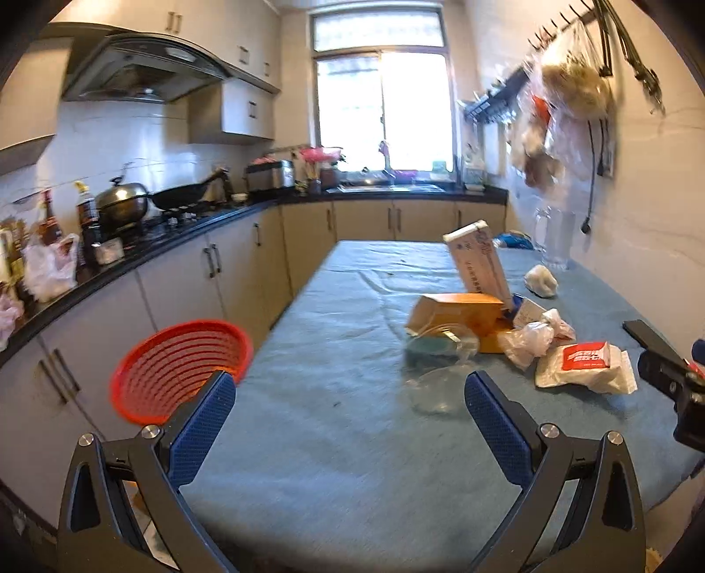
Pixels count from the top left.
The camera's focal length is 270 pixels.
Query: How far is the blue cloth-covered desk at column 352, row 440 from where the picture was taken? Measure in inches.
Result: 7.8 in
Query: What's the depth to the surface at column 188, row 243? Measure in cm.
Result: 86.7 cm
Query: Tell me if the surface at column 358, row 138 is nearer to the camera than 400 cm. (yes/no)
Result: Yes
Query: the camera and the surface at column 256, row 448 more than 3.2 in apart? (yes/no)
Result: Yes
